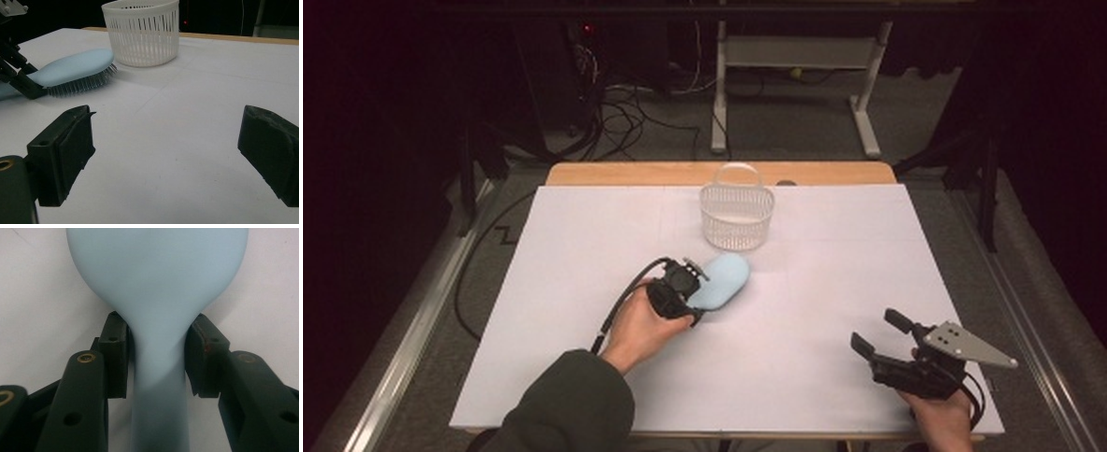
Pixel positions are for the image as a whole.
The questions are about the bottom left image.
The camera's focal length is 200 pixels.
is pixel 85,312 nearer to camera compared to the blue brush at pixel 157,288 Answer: nope
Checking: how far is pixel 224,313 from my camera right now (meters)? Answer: approximately 0.110 meters
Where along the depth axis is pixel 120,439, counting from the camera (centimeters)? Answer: approximately 10.3 centimeters
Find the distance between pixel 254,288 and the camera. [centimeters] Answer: approximately 11.1 centimeters
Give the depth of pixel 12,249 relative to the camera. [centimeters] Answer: approximately 10.6 centimeters
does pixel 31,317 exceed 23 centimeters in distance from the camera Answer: nope
